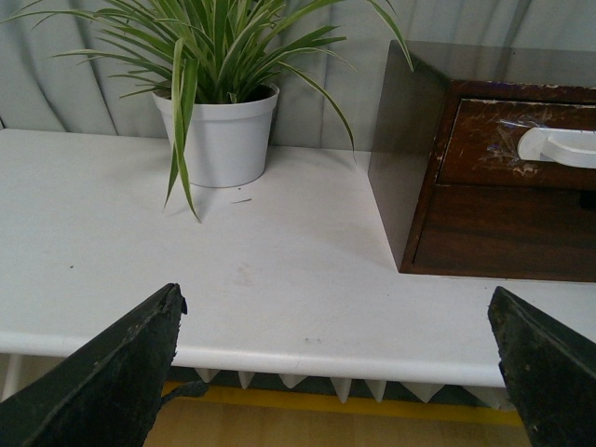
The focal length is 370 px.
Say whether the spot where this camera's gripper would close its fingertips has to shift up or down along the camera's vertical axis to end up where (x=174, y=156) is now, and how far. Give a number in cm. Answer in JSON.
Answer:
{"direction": "up", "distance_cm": 10.2}

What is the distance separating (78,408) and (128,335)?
0.017m

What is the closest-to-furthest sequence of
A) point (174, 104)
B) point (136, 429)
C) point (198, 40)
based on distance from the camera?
point (136, 429)
point (174, 104)
point (198, 40)

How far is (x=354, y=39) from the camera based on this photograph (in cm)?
58.4

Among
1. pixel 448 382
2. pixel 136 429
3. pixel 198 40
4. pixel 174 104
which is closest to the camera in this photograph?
pixel 136 429

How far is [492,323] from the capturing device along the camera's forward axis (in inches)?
3.85

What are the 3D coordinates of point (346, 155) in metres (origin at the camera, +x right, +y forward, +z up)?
(0.091, 0.687, 0.136)

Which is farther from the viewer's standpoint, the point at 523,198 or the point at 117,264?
the point at 117,264

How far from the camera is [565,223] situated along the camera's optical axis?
368 mm

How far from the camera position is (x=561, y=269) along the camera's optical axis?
40.4 cm

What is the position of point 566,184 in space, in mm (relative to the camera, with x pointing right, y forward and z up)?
(250, 342, 41)

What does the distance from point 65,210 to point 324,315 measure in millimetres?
368

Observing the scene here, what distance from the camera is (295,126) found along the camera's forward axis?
0.672 meters

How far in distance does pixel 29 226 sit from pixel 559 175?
0.579 meters

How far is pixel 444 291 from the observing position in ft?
1.280

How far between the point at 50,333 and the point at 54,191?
0.917 ft

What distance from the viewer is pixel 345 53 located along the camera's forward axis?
59.5cm

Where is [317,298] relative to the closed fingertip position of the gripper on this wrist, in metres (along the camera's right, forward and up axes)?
(0.009, 0.274, -0.052)

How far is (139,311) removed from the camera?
0.275ft

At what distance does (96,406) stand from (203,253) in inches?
14.52

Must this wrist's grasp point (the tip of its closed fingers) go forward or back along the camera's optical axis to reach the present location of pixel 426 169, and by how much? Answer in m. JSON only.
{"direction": "forward", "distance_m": 0.237}

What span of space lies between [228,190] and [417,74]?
30.0 centimetres

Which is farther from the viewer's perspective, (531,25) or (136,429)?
(531,25)

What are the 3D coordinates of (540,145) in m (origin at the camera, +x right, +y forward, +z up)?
(0.209, 0.317, 0.072)

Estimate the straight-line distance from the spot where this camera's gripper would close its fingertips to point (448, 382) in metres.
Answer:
0.271

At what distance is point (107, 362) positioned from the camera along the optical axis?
68 mm
